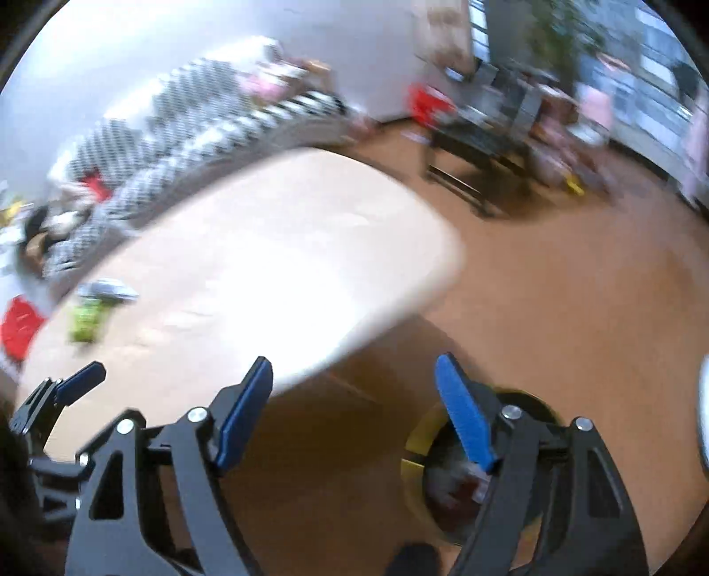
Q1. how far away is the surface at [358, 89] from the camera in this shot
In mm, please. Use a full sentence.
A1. Relative to the camera, the surface at [358, 89] sits at a depth of 1515 mm.

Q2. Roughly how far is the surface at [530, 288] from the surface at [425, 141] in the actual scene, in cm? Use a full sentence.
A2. The distance from the surface at [530, 288] to the surface at [425, 141] is 132.5 cm.

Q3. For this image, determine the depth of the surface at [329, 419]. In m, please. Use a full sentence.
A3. Seen from the camera, the surface at [329, 419] lies at a depth of 0.601 m.

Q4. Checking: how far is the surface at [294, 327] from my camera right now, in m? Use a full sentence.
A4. The estimated depth of the surface at [294, 327] from the camera is 0.244 m.

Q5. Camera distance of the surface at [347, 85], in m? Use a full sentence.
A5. The depth of the surface at [347, 85] is 1.461 m.

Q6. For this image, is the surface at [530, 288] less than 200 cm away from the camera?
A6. yes

